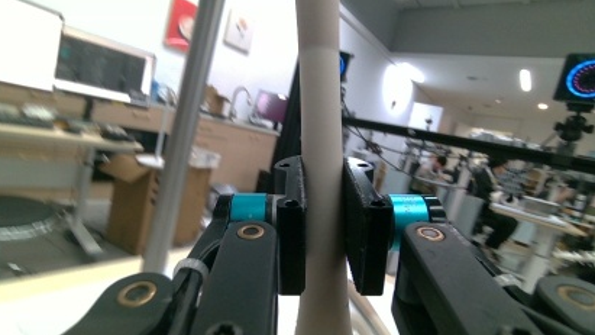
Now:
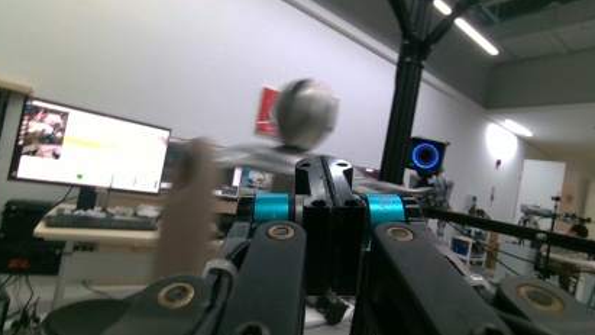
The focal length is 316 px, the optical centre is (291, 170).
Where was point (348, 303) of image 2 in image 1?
hidden
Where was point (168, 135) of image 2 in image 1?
[61, 23]
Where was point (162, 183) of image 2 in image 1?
[57, 82]
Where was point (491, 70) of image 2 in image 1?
[398, 14]
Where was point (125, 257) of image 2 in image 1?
[13, 161]
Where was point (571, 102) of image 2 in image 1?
[454, 53]
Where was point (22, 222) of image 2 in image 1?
out of view
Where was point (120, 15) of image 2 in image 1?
out of view
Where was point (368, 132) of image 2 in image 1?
[283, 59]
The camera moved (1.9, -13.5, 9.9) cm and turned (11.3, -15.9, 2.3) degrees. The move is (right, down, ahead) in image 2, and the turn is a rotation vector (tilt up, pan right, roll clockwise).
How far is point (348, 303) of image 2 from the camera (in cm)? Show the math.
Same point in image 1: hidden, so can't triangulate
Depth ≈ 228.8 cm
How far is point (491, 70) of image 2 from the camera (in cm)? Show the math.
Same point in image 1: (398, 14)
Lens distortion: small
With the camera's turn undone = (398, 14) rotated by (-11.3, 15.9, -2.3) degrees = (489, 64)
Shift in y = 64 - 70 = -6 px, too small to triangulate
Depth ≈ 523.3 cm
